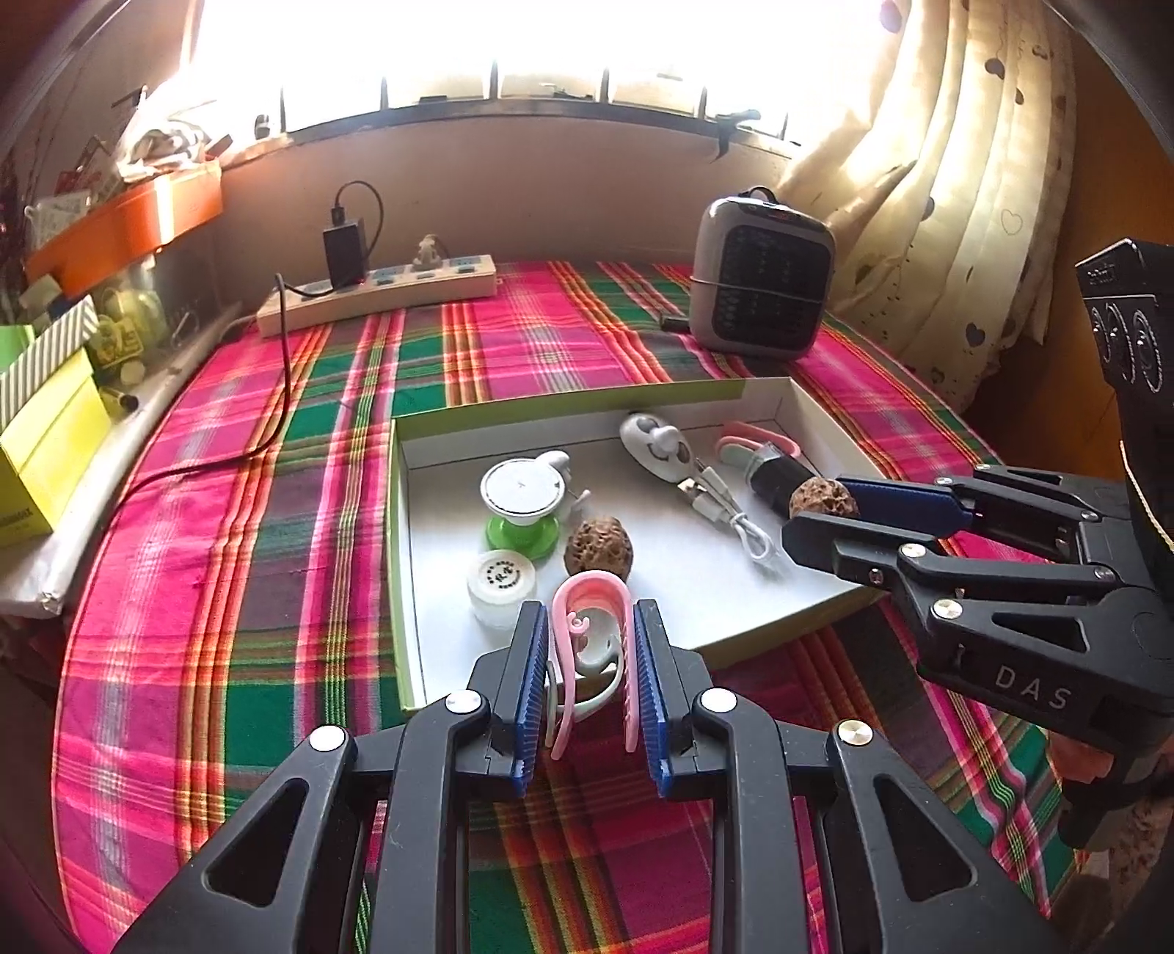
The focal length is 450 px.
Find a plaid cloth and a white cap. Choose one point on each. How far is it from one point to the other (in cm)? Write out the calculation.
Plaid cloth: at (221, 587), depth ~ 16.7 cm
White cap: at (502, 583), depth ~ 16.4 cm
Difference across the image ~ 14.9 cm
Depth difference = 16.7 - 16.4 = 0.3 cm
Straight-line distance = sqrt(difference across the image**2 + depth difference**2) = sqrt(14.9**2 + 0.3**2) = 14.9 cm
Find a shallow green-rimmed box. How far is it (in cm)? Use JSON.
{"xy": [558, 407], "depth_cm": 23.1}
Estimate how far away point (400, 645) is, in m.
0.129
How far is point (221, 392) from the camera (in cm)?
28.0
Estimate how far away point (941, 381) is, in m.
0.713
